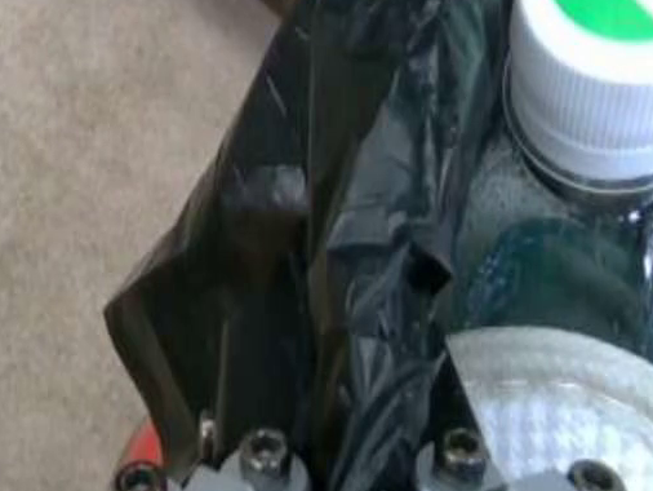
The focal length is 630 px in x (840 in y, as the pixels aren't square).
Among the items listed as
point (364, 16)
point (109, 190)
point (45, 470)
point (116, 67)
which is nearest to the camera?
point (364, 16)

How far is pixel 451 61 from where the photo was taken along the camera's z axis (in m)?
0.10

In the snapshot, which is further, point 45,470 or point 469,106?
point 45,470

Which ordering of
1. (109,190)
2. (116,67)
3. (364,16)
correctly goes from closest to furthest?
1. (364,16)
2. (109,190)
3. (116,67)

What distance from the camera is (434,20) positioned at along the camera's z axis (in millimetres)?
102

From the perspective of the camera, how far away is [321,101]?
0.343ft

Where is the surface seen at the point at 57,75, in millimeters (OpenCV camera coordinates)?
(-346, -164, 792)

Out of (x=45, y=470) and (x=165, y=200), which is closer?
(x=45, y=470)

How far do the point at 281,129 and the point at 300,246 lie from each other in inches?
0.64

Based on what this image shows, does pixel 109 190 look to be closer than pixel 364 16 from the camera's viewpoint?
No

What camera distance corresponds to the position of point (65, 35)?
837 mm

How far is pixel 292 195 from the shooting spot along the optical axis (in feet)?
0.35

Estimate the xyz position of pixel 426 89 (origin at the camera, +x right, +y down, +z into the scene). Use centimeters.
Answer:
(1.5, -1.8, 10.2)

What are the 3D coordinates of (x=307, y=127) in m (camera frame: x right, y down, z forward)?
(-0.003, -0.015, 0.108)

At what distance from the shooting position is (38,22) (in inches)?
32.13

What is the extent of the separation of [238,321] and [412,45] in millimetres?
45

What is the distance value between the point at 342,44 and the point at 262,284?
33mm

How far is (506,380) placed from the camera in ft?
0.36

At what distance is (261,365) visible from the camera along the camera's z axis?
0.11m

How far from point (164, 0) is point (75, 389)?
55.9 centimetres

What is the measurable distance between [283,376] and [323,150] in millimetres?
29

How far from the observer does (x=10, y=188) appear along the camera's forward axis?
671 mm

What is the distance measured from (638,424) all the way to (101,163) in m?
0.74
